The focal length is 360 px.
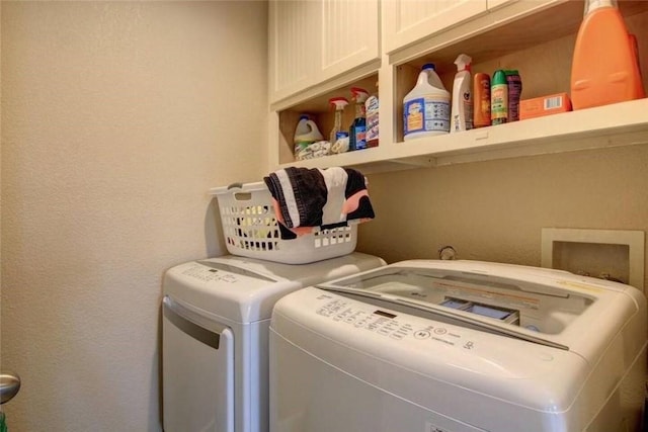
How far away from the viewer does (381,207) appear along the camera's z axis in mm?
1644

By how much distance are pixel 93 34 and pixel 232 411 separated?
1.43m

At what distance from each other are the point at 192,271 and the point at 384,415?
0.95 meters

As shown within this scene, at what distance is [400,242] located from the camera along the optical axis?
157 centimetres

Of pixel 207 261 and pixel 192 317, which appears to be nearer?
pixel 192 317

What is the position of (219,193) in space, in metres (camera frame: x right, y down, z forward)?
(-0.43, -0.09, 1.47)

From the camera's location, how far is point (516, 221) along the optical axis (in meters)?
1.22

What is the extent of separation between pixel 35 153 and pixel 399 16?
1343 millimetres

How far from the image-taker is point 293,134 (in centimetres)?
188

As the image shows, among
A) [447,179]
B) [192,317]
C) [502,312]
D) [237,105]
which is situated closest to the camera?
[502,312]

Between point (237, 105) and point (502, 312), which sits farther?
point (237, 105)

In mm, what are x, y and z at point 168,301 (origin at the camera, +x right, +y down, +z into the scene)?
(-602, 334, 1380)

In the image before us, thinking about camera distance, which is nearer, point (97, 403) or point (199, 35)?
point (97, 403)

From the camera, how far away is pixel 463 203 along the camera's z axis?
1.36 m

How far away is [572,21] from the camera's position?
103 cm

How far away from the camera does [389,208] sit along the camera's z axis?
161 cm

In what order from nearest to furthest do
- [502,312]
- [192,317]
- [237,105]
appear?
1. [502,312]
2. [192,317]
3. [237,105]

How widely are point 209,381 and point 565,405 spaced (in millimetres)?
930

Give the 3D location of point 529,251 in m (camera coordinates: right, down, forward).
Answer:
(0.69, 0.12, 1.19)

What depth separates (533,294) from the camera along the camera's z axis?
87cm

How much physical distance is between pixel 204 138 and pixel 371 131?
777mm

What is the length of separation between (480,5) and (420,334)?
91cm

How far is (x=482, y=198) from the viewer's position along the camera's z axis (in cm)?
131
